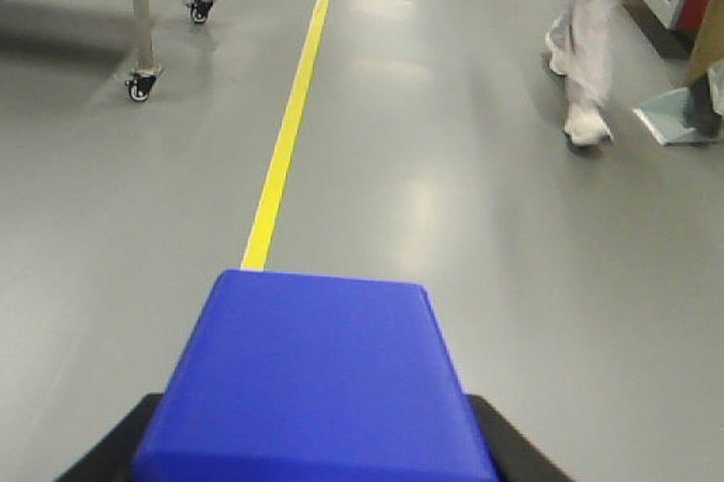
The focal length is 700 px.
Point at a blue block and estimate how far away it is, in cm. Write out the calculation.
Location: (314, 477)
Edges: (138, 452), (486, 452)
Size in pixels = 486 - 138 = 348 px
Actual size ≈ 4.5 cm
Distance = focal length × actual size / size in pixels = 700 × 4.5 / 348 = 9.1 cm
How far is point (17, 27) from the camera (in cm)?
266.9
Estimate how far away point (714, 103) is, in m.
2.35
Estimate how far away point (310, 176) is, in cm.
203.6
